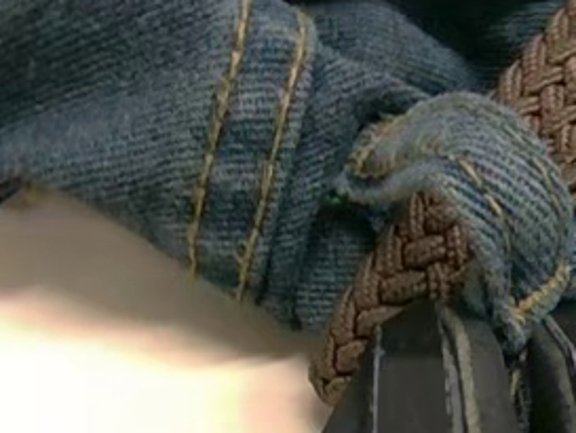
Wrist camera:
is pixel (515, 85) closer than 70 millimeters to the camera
no

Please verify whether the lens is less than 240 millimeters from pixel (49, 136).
yes

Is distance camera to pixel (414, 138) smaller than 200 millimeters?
yes

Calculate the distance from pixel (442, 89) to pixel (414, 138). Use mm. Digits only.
22

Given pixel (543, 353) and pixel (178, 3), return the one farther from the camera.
pixel (178, 3)

